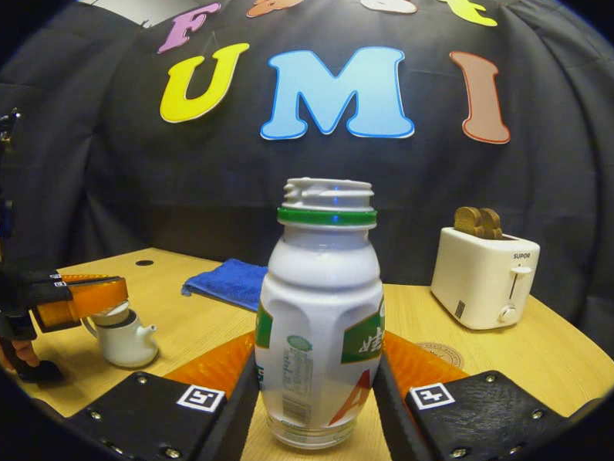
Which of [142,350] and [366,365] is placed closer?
[366,365]

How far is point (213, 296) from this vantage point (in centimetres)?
42.8

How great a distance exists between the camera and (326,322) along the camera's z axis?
0.251 ft

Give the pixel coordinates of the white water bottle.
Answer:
[321,303]

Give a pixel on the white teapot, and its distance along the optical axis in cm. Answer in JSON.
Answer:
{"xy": [126, 342], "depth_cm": 17.8}

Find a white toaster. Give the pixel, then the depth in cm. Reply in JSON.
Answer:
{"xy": [484, 276], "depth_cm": 27.1}

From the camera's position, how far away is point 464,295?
30.9 centimetres

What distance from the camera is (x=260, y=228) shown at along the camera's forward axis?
582 mm

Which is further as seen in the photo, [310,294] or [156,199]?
[156,199]

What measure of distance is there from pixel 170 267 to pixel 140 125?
0.550 m

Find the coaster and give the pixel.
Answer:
(441, 354)

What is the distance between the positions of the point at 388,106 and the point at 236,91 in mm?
385

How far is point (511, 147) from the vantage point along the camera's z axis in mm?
407

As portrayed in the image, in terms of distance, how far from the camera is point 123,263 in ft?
1.885

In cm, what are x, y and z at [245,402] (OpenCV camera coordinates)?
(-2.7, 8.3, 7.8)

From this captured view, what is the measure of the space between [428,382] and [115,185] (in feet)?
3.266

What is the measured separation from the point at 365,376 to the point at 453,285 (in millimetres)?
350

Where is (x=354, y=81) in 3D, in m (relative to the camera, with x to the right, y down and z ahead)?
(0.106, -0.385, 0.459)

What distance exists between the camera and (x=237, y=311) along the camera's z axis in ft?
1.271

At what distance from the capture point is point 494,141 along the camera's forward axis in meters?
0.417

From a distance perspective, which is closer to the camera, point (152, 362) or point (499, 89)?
point (152, 362)

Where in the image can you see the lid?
(111, 316)
